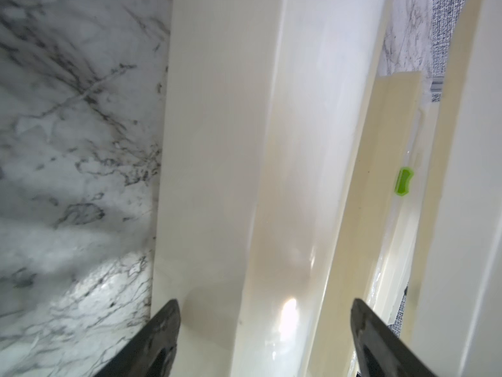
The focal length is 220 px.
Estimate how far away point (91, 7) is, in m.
0.074
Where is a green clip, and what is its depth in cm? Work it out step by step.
Location: (402, 181)
Endpoints: (399, 195), (408, 167)
Size in the image = √((408 - 399)² + (195 - 167)²) = 29 px
Real size ≈ 2.1 cm
Depth = focal length × real size / size in the image = 220 × 2.1 / 29 = 15.9 cm
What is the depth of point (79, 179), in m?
0.083
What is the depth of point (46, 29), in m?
0.068
